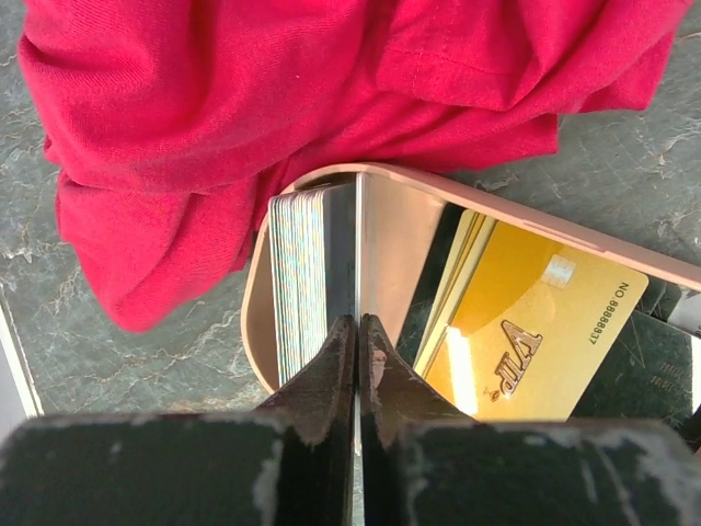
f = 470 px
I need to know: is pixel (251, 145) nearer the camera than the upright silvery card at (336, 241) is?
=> Yes
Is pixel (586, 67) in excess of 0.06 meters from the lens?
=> Yes
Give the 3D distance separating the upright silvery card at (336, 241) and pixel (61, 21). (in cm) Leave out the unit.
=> 9.1
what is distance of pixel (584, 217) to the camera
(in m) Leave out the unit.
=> 0.175
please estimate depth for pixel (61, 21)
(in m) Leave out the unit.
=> 0.106
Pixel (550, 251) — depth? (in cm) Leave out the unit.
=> 16.3
